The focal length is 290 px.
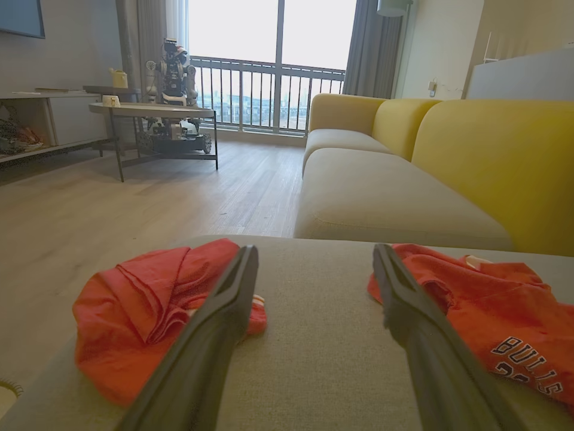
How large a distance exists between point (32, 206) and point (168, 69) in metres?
1.565

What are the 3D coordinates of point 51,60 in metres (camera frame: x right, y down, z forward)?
(-1.809, -1.189, 2.283)

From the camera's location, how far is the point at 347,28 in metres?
3.221

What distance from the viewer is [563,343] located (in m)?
0.238

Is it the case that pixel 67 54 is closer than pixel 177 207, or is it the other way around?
pixel 177 207

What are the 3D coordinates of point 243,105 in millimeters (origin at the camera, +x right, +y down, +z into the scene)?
(-536, -1364, 3648)

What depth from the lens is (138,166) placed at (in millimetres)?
2374

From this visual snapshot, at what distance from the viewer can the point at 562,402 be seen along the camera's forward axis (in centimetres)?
23.8

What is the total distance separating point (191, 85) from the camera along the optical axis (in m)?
2.667

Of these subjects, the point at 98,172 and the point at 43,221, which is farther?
the point at 98,172

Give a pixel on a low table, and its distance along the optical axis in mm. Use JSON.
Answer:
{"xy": [152, 111], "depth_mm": 1864}

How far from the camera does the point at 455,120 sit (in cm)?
114.5

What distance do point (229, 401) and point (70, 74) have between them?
3121mm

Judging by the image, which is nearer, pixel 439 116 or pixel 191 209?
pixel 439 116

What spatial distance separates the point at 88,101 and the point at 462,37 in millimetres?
2684

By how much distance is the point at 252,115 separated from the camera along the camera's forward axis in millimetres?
3683

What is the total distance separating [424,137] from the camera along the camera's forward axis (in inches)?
56.33

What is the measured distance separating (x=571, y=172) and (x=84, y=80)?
10.926ft
